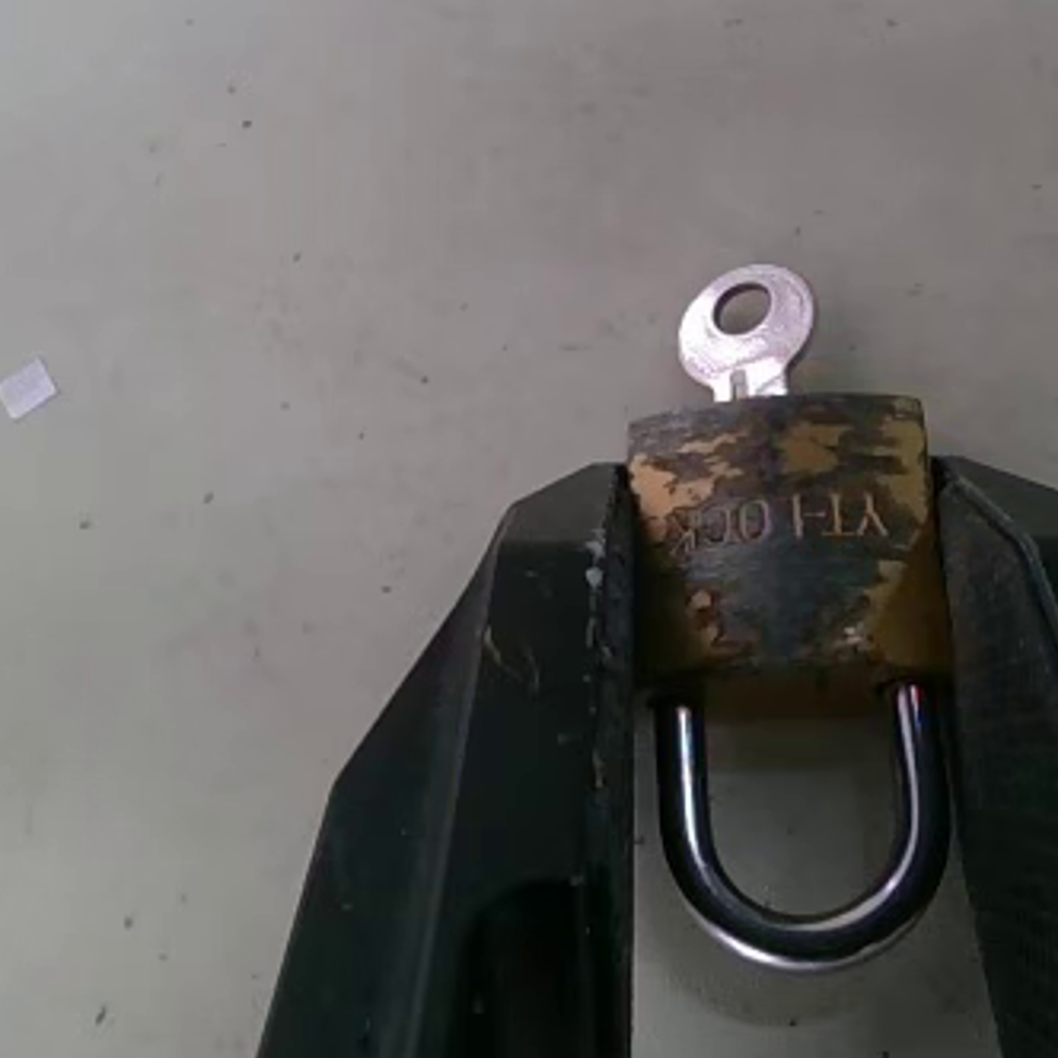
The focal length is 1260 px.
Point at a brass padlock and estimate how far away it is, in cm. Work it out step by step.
Position in the image: (791, 568)
Opposite edges: (642, 623), (945, 609)
Span in the image = √((945 − 642)² + (623 − 609)²) = 303 px
True span ≈ 2.1 cm
Depth = focal length × true span / span in the image = 1260 × 2.1 / 303 = 8.7 cm
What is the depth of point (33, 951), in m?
0.090
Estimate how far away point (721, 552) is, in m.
0.088
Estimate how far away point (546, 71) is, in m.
0.130
